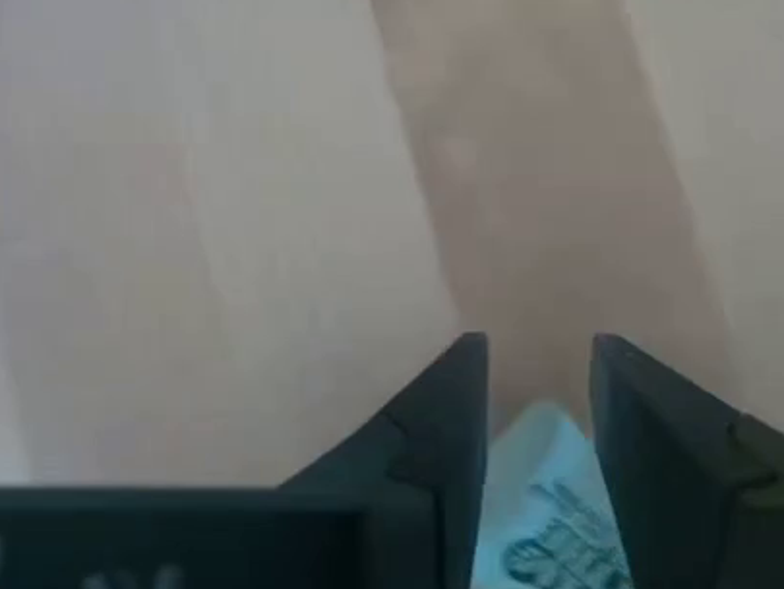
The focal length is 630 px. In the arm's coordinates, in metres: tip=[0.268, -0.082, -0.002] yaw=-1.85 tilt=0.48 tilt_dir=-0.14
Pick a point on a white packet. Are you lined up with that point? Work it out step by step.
White packet: pixel (550, 576)
Spot straight below the gripper: (534, 376)
Offset right in the image: about 0.003 m
Offset up in the image: about -0.035 m
Image right, in the arm's axes = (cos(yaw), sin(yaw)) = (cos(-1.85), sin(-1.85)) = (-0.276, -0.961)
Image up, in the arm's axes = (-sin(yaw), cos(yaw)) = (0.961, -0.276)
Move = offset right * image right + offset up * image up = 0.003 * (-0.276, -0.961) + (-0.035) * (0.961, -0.276) = (-0.034, 0.007) m
New position = tip + move = (0.268, -0.082) + (-0.034, 0.007) = (0.234, -0.075) m
Distance to move = sqrt((-0.034)^2 + 0.007^2) = 0.035 m
Lined up (within 0.02 m)? 0.035 >= 0.02, so no
